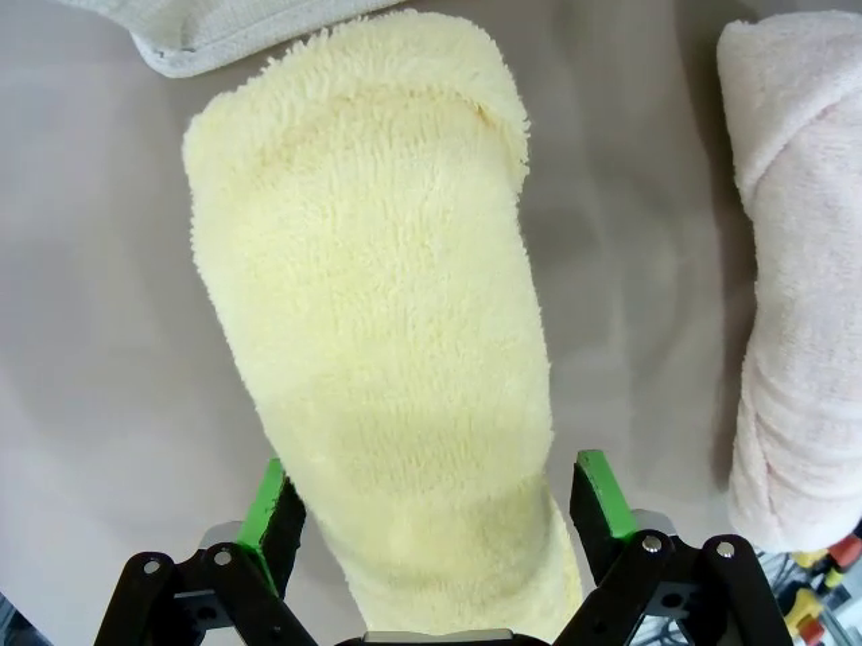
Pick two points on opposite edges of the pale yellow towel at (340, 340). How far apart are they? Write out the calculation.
Physical size: about 6.7 cm
Opposite edges: (232, 353), (540, 318)
Size in the image = sqrt((540 - 232)^2 + (353 - 318)^2) = 310 px
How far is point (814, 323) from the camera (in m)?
0.116
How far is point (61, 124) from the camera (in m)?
0.124
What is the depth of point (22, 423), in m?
0.162
